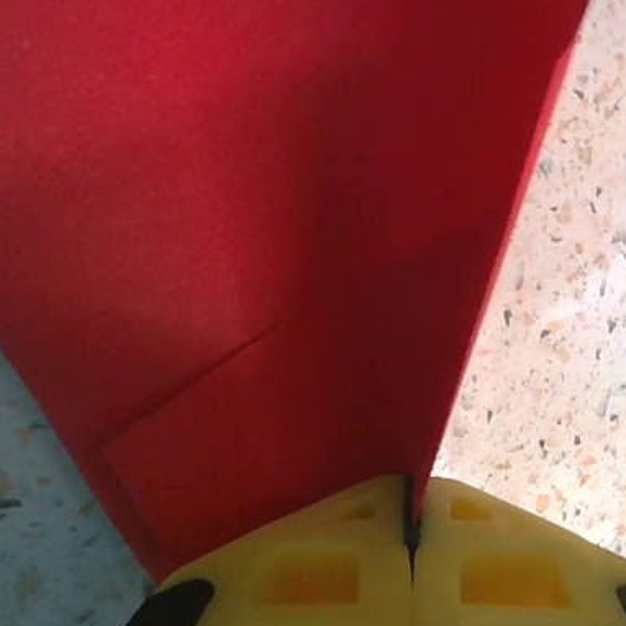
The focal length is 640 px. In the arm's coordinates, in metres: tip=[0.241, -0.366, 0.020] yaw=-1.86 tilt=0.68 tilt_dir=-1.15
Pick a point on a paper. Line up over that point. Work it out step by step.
Paper: at (208, 133)
Where the gripper would land: (387, 495)
Gap right in the image: about -0.026 m
Gap up in the image: about 0.054 m
Image right, in the arm's axes = (cos(yaw), sin(yaw)) = (cos(-1.86), sin(-1.86)) = (-0.285, -0.958)
Image up, in the arm's axes = (-sin(yaw), cos(yaw)) = (0.958, -0.285)
Move = gap right * image right + gap up * image up = -0.026 * (-0.285, -0.958) + 0.054 * (0.958, -0.285) = (0.059, 0.010) m
New position = tip + move = (0.241, -0.366) + (0.059, 0.010) = (0.300, -0.356) m
Distance to move = sqrt(0.059^2 + 0.010^2) = 0.060 m
Lined up already (within 0.02 m)? 0.060 >= 0.02, so no
